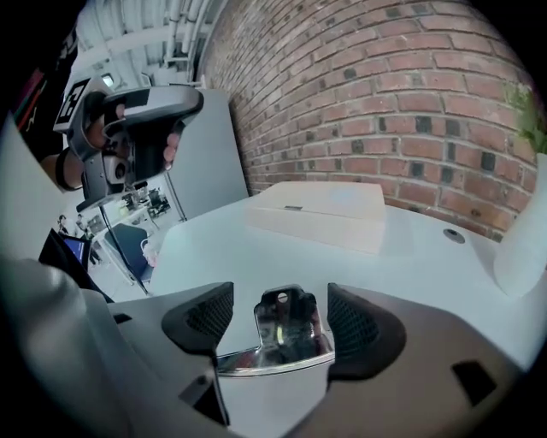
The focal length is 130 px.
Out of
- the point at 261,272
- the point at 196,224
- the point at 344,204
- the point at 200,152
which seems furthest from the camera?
the point at 200,152

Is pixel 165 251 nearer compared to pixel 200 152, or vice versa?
pixel 165 251

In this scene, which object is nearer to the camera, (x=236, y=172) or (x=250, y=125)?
(x=250, y=125)

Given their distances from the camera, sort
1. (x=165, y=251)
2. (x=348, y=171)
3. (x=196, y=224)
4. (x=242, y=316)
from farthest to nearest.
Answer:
(x=196, y=224)
(x=348, y=171)
(x=165, y=251)
(x=242, y=316)

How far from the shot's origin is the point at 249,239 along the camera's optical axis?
304mm

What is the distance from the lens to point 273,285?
0.582 ft

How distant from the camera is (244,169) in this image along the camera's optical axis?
3.570 feet

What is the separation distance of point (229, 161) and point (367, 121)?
2.866ft

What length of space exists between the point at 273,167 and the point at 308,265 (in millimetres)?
671

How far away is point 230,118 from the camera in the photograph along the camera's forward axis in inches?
30.83

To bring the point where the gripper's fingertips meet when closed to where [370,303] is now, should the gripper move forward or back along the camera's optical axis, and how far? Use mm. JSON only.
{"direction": "back", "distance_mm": 59}

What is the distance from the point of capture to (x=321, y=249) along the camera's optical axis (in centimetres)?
22.6

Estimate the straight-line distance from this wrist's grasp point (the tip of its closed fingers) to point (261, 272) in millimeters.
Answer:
105

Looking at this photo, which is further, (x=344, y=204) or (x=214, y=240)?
(x=214, y=240)

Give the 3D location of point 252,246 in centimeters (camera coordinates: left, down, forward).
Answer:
(4.9, 6.0, 27.3)

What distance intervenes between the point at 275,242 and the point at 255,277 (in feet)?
0.310

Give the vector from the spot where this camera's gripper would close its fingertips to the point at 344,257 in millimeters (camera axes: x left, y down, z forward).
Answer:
(-122, 12, 90)

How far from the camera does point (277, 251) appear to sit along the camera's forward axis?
9.73 inches

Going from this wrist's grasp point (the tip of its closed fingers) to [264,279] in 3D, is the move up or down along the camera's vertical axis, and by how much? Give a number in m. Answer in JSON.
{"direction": "down", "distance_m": 0.041}

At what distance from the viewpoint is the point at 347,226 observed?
19.4 cm

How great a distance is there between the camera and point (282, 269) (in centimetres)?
20.4

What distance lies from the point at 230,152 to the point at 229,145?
5.8 centimetres

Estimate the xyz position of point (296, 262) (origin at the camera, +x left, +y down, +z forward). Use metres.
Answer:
(-0.036, 0.073, 0.213)

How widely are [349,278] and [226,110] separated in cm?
115.4

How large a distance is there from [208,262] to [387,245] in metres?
0.357

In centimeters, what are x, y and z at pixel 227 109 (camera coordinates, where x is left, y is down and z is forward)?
(34.8, -81.1, 74.7)

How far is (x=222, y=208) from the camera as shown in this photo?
1.933 feet
